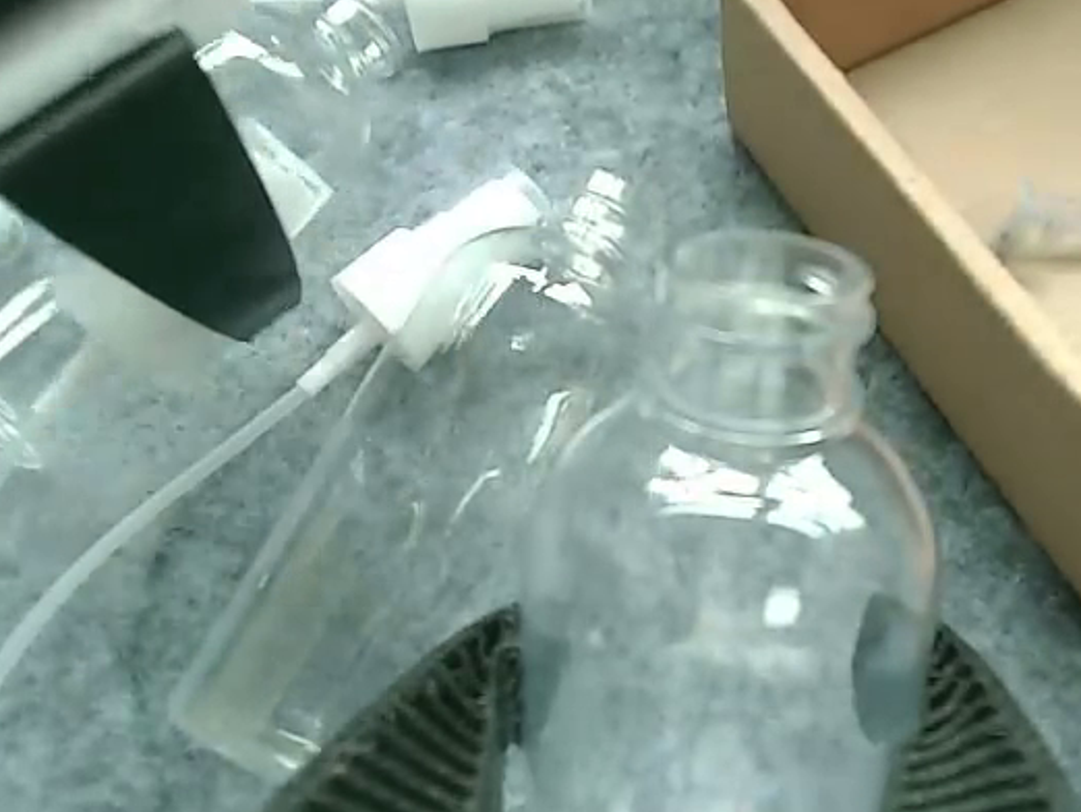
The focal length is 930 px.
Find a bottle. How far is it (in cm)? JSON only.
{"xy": [388, 554], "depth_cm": 17.1}
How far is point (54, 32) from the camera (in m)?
0.085
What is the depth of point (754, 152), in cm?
19.8
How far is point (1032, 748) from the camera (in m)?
0.094
